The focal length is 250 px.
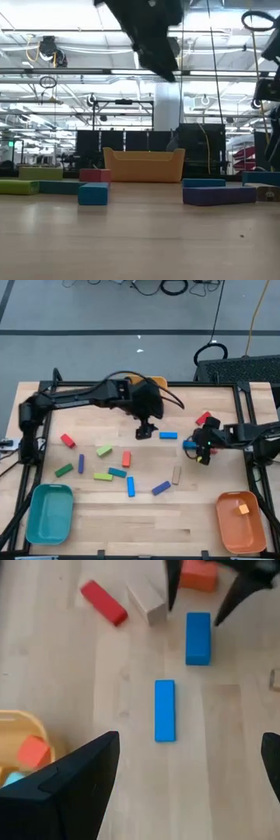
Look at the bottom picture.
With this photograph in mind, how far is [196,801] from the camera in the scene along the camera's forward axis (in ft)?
0.916

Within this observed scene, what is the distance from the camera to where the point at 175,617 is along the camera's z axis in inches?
13.40

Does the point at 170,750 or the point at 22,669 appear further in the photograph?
the point at 22,669

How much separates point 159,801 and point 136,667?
6.56 inches

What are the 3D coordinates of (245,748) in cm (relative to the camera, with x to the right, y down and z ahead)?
(12.4, 5.7, 28.3)

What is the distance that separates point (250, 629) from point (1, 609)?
353mm

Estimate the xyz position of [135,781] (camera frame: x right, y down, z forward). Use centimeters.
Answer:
(-0.4, 9.5, 29.7)

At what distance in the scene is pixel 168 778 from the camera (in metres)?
0.291

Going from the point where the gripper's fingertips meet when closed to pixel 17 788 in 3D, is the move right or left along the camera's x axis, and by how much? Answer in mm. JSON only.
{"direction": "left", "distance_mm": 53}

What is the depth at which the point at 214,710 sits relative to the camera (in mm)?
301

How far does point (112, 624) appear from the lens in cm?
34.8

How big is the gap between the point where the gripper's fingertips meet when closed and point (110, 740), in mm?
36

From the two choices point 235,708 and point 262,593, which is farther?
point 262,593

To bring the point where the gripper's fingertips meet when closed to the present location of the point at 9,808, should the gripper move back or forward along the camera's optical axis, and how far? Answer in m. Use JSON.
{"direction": "back", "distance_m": 0.061}

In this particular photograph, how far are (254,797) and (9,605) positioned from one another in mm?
419

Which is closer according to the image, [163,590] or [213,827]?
[213,827]

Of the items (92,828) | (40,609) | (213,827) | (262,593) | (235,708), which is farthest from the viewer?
(40,609)

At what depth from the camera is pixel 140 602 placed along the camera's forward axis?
1.057ft

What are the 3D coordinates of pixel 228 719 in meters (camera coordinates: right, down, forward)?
(0.108, 0.023, 0.295)

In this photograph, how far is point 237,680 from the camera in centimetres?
30.5

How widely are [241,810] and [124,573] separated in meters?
0.352

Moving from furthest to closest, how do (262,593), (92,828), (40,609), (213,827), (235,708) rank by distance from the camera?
(40,609) > (262,593) > (235,708) > (213,827) > (92,828)

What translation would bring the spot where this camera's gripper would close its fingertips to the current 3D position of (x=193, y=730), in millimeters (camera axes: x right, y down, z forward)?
(42, 16, 192)

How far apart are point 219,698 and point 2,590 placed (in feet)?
1.157

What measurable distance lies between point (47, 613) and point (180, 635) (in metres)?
0.194

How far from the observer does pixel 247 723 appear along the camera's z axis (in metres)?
0.290

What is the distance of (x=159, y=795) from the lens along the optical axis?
288 mm
